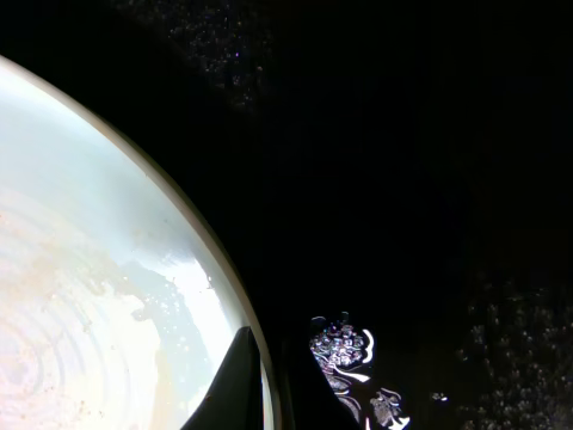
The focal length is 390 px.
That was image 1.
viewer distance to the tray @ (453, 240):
8.7 cm
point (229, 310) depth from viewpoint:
9.6 cm
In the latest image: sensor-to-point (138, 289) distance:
9.6 cm
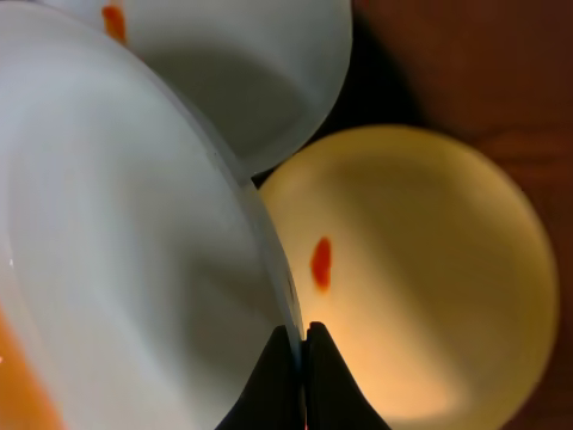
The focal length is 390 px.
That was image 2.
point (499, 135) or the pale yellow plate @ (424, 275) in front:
The pale yellow plate @ (424, 275)
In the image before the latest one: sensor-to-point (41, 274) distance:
9.9 cm
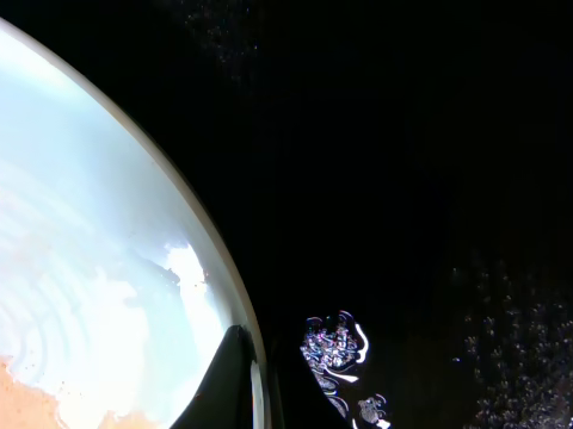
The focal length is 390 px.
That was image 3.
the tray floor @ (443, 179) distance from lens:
8.4 cm
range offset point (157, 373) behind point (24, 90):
2.1 cm
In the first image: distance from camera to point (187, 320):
9.8 cm
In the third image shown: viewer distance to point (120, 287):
9.7 cm
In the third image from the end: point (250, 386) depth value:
6.8 cm
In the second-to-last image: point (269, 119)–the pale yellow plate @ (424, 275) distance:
13.9 cm
